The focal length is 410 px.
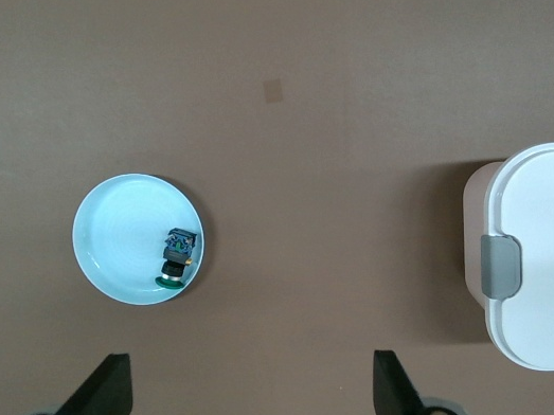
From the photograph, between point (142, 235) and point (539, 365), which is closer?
point (539, 365)

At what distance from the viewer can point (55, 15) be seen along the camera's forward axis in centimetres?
55.2

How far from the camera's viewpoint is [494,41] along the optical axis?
1.715 feet

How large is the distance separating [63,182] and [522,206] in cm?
57.7

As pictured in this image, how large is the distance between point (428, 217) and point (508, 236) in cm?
15.8

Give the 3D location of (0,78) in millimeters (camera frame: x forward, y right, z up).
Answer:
(568, -384, 179)

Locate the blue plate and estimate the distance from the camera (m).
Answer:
(113, 253), 0.589 m

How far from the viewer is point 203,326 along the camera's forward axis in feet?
1.964

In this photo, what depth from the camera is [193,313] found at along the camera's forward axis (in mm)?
597

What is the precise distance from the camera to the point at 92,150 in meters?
0.574

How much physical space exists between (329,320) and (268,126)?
0.286 m

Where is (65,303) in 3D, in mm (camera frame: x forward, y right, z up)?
(607, -313, -142)

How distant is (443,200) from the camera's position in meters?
0.553

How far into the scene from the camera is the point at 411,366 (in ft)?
1.927

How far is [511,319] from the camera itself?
0.412 metres

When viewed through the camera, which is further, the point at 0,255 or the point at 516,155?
the point at 0,255

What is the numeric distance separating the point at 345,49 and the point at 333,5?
5.8 centimetres

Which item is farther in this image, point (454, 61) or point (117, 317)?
point (117, 317)
